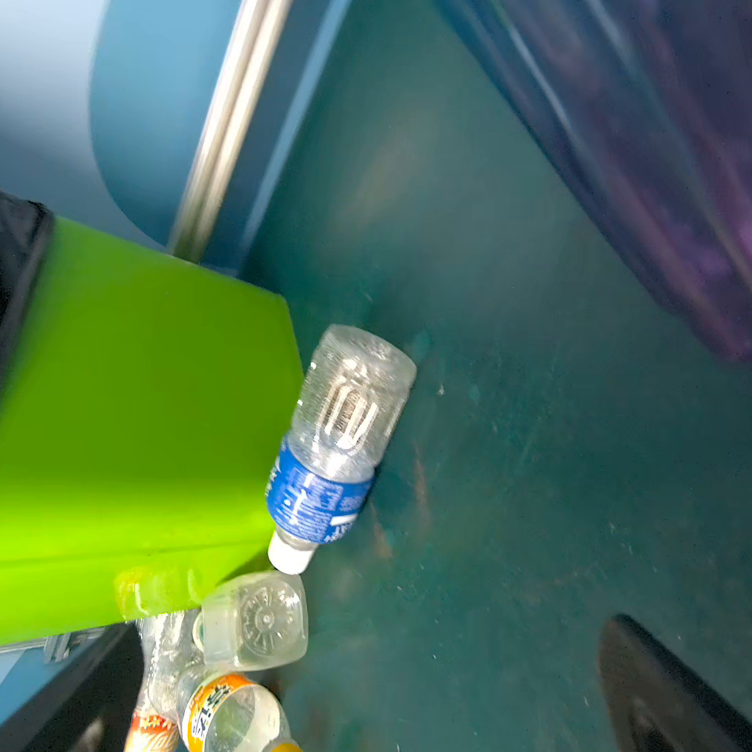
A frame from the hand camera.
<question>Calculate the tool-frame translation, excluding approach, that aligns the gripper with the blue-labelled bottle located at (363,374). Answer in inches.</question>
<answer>right 0.3, down 1.1</answer>
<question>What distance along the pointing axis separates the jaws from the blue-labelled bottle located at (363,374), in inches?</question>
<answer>7.0</answer>
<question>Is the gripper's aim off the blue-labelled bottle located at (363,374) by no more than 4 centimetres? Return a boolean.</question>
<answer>true</answer>
